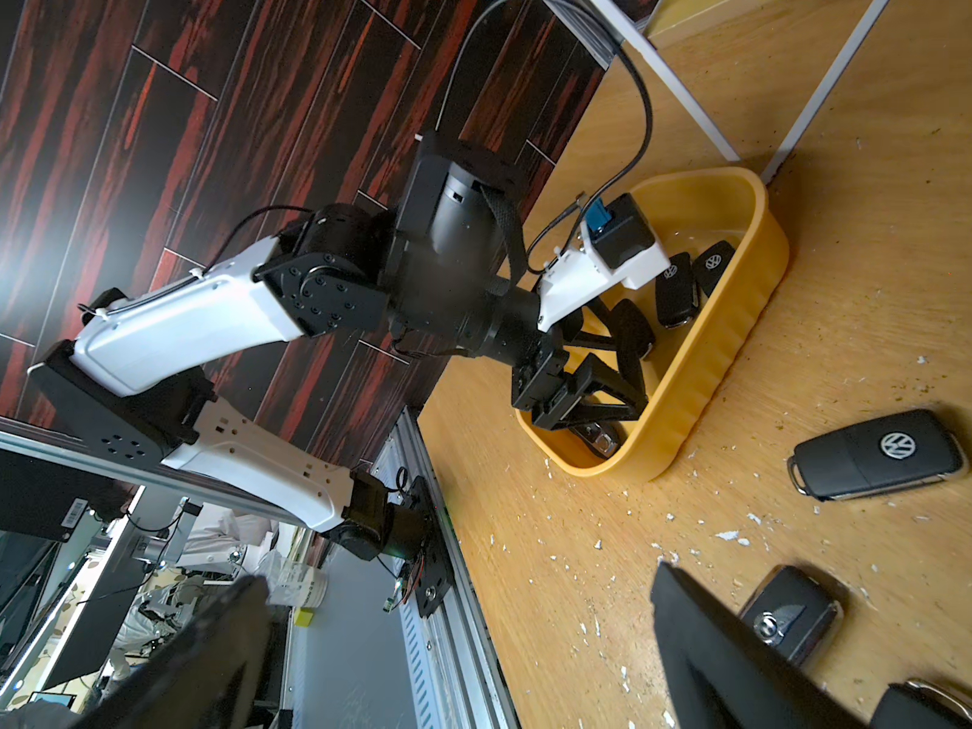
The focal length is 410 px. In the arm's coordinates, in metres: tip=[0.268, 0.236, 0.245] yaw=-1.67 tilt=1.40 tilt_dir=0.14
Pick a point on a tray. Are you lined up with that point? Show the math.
Tray: pixel (712, 353)
Spot straight below the gripper: (872, 710)
Gap right in the image ≈ 0.031 m (measured in the arm's xy plane; from this camera angle, the point appears left of the landing spot)
Gap up in the image ≈ 0.179 m
Image right, in the arm's axes = (cos(yaw), sin(yaw)) = (cos(-1.67), sin(-1.67)) = (-0.099, -0.995)
Image up, in the arm's axes = (-sin(yaw), cos(yaw)) = (0.995, -0.099)
Move = gap right × image right + gap up × image up = 0.031 × (-0.099, -0.995) + 0.179 × (0.995, -0.099) = (0.175, -0.049) m
Goal = tip + move = (0.268, 0.236) + (0.175, -0.049) = (0.443, 0.187) m
Length of the move = √(0.175² + (-0.049)²) = 0.182 m
Lined up (within 0.02 m)? 0.182 ≥ 0.02, so no
